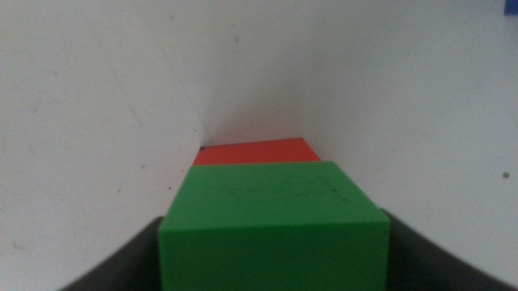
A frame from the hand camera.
Could you estimate how far the green cube at <273, 226> is from the fingertips of the gripper? (in m) 0.029 metres
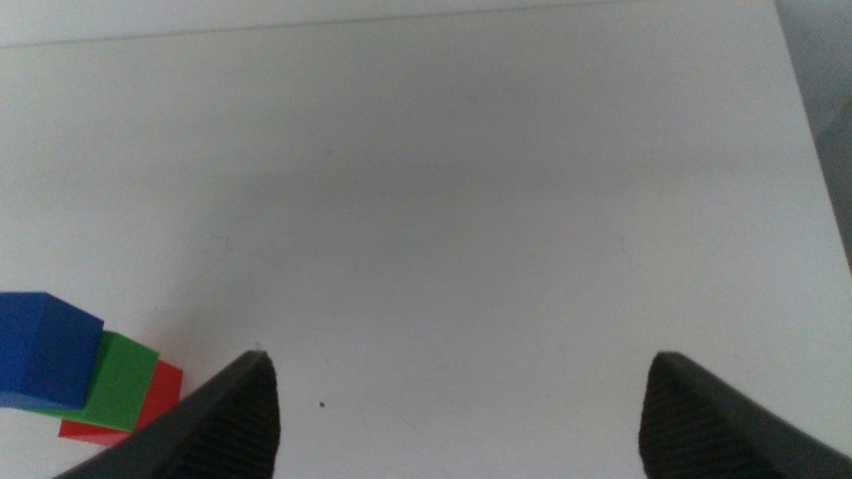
Could you estimate how far the blue cube at <51, 331> is from the fingertips of the gripper? (in m) 0.288 metres
